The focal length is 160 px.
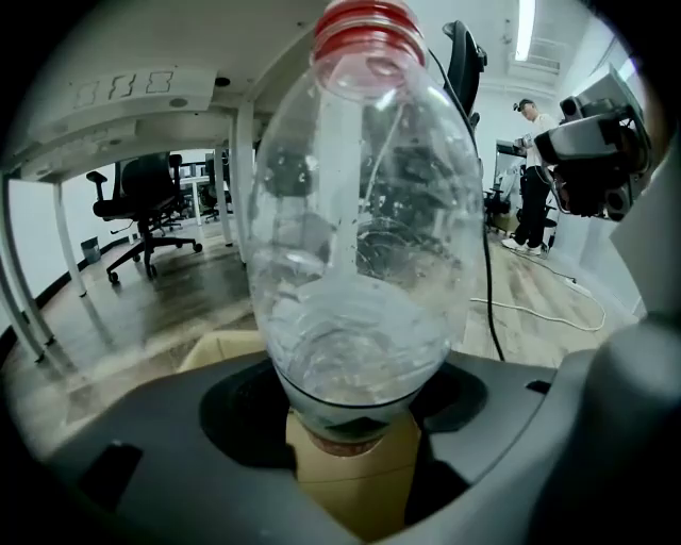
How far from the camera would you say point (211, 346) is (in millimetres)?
154

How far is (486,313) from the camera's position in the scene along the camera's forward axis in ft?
1.35

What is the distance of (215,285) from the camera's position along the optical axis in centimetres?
54.5

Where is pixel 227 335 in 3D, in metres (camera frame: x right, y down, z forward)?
(-0.140, 0.081, 0.164)

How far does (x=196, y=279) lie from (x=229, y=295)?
0.28 m

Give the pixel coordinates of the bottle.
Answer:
(356, 246)

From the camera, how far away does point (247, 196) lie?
54.3 cm

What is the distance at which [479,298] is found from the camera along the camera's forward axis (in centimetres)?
48.4

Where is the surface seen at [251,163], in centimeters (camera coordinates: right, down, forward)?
(-34.1, -40.6, 49.8)

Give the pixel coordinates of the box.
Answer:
(351, 484)

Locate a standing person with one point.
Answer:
(532, 171)

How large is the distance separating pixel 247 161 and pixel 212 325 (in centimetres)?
57.6

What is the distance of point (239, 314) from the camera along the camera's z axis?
414mm

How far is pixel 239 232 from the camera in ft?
2.29

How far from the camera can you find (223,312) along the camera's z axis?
16.27 inches
